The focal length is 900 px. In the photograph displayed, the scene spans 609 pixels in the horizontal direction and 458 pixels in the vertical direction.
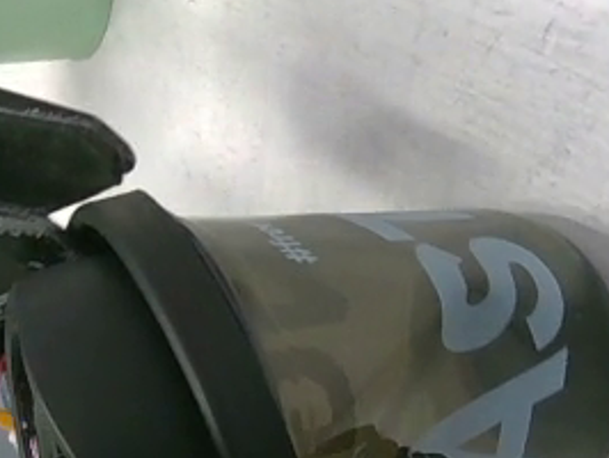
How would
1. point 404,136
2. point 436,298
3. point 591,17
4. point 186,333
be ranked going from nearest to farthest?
point 186,333 → point 436,298 → point 591,17 → point 404,136

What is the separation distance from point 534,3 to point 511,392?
8.0 cm

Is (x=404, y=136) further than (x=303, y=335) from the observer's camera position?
Yes

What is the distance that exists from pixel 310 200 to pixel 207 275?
0.146 metres

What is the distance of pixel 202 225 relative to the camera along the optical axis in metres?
0.139

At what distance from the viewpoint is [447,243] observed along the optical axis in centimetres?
16.5

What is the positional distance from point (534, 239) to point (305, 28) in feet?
0.341

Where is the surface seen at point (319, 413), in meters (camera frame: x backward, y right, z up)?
(-0.125, 0.002, -0.026)

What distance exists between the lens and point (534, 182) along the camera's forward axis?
0.194 metres

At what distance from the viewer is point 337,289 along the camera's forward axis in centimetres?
13.8

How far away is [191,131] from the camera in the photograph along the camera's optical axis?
0.325 metres

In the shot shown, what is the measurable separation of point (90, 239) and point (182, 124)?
19.2 centimetres

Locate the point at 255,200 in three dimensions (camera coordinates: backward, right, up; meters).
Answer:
(-0.293, -0.016, 0.009)

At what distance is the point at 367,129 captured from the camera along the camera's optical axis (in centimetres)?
23.9

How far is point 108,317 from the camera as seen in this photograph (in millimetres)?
124

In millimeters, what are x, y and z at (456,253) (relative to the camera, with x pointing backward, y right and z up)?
(-163, 27, -5)

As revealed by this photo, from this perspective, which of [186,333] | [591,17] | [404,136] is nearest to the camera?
[186,333]

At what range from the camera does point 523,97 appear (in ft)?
0.637

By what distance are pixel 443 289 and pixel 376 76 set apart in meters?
0.093

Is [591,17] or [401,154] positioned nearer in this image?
[591,17]

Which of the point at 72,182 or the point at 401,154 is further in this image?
the point at 401,154

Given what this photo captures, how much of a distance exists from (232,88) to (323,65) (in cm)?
5.2

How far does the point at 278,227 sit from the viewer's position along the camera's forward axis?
0.147 meters
